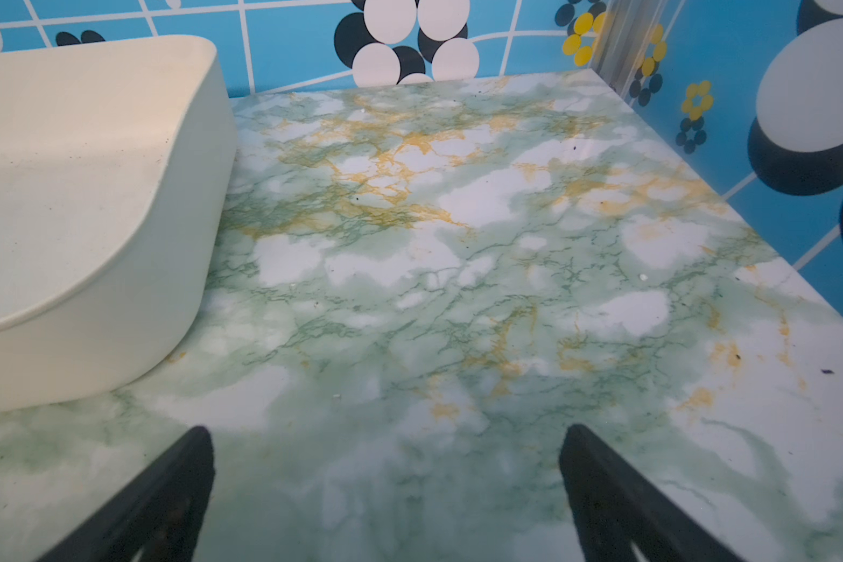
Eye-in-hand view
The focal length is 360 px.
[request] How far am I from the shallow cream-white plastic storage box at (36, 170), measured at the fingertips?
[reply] 0.375 meters
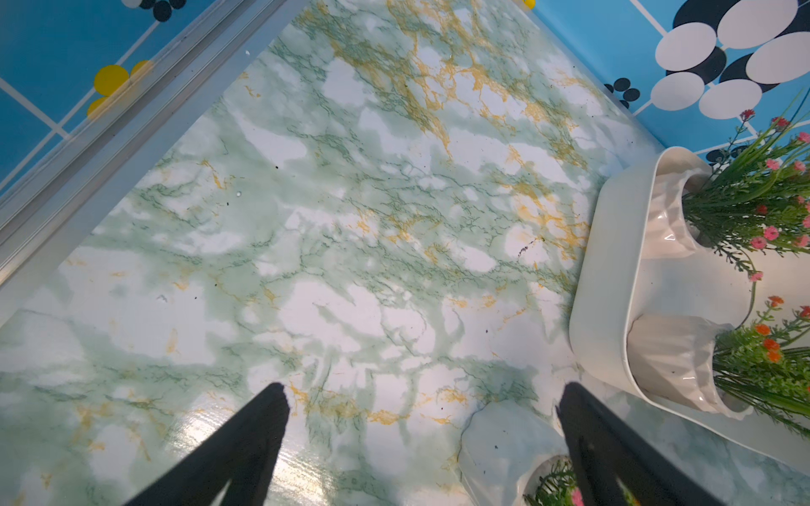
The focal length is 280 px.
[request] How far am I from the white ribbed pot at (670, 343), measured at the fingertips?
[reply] 0.336 meters
